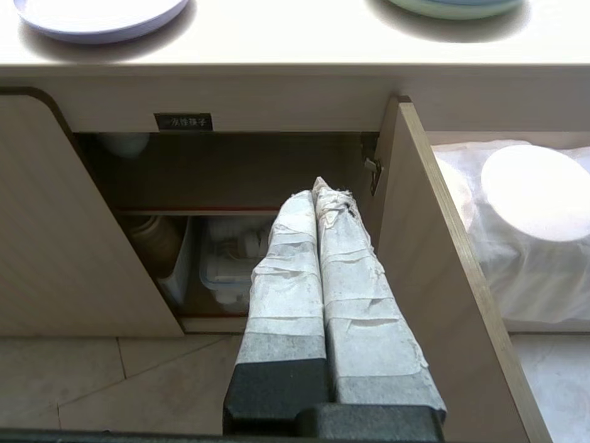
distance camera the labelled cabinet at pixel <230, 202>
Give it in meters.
0.807 m.
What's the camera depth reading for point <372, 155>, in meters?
0.528 m.
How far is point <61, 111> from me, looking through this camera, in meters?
0.451 m.
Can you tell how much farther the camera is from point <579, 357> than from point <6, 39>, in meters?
0.726 m.
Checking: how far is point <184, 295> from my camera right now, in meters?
1.030 m.
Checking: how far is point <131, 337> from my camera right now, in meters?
1.124 m.
